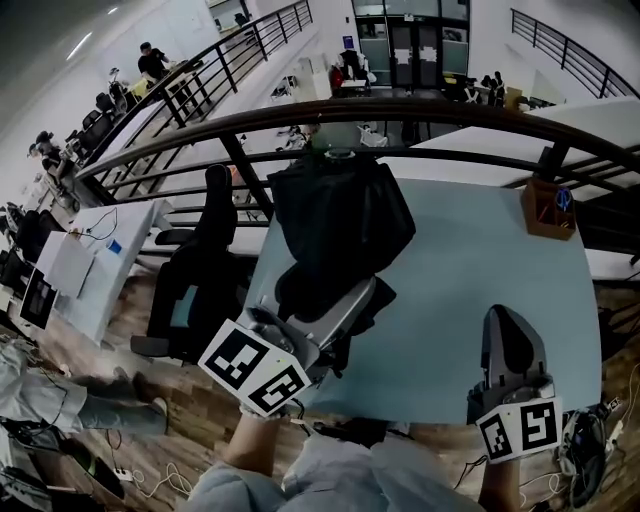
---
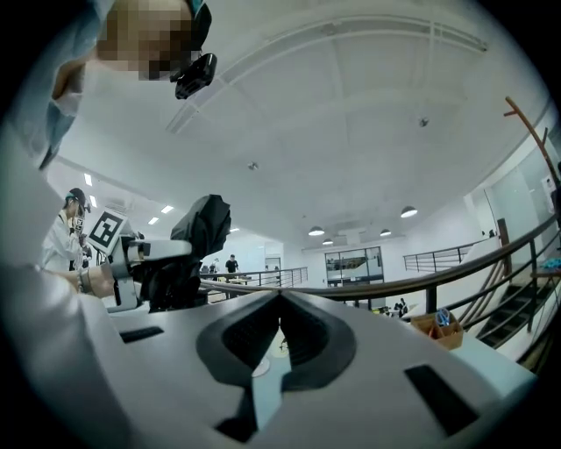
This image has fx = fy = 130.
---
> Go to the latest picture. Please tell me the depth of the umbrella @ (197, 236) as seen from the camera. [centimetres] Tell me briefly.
It's 20 centimetres away.
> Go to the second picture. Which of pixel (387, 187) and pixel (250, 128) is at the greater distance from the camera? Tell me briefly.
Pixel (387, 187) is further away.
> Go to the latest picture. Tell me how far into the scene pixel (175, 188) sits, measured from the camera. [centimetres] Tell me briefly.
210 centimetres.
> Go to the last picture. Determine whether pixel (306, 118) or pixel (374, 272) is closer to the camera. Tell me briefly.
The nearer one is pixel (306, 118).
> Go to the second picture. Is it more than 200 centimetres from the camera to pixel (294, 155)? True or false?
true
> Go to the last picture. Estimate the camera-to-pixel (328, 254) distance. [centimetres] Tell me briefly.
Close to 696 centimetres.
